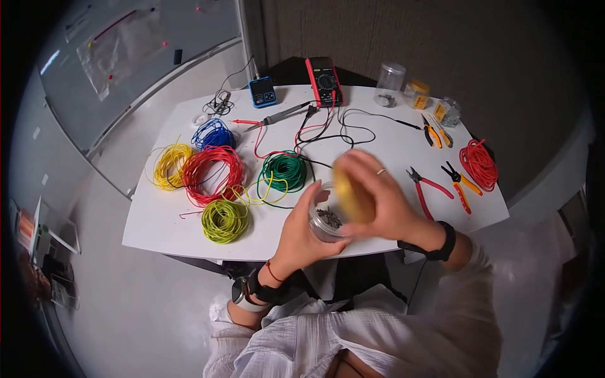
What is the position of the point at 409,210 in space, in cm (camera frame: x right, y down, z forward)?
(13.2, 2.9, 21.8)

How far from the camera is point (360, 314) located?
23.6cm

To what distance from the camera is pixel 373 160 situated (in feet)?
0.751

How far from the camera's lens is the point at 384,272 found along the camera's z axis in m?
0.583

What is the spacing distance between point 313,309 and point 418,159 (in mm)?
466

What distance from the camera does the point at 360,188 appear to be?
0.675 ft

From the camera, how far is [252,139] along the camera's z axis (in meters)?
0.489

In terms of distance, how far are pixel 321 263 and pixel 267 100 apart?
881 millimetres

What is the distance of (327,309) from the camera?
36.5cm

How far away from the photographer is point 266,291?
275mm

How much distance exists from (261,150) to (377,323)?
443mm

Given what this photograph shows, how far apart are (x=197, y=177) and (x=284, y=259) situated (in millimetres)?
309

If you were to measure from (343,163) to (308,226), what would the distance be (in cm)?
11.4

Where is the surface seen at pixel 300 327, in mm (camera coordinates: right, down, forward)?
(-7, 203, 227)

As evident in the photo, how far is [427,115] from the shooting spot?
22.38 inches

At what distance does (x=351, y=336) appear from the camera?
7.75 inches

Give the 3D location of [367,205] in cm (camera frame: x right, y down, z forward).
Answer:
(7.0, 2.0, 21.0)
